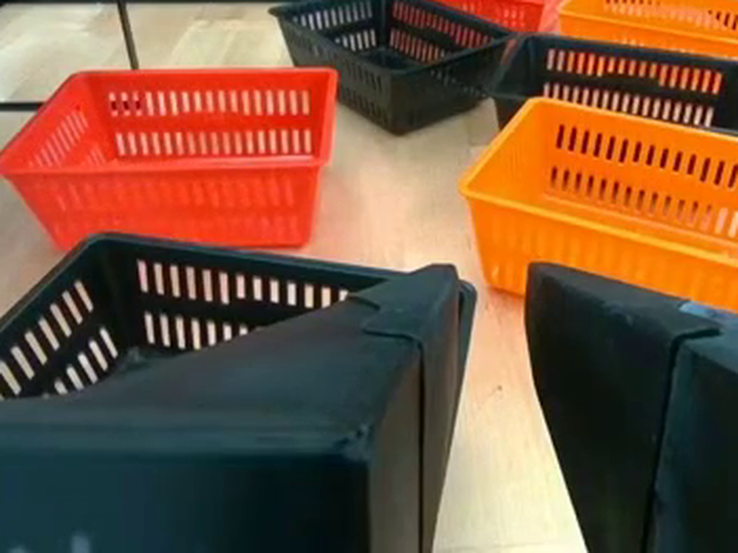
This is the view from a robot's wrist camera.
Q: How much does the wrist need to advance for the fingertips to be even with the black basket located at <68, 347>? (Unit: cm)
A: 11.8 cm
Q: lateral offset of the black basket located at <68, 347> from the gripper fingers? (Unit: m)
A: 0.145 m left
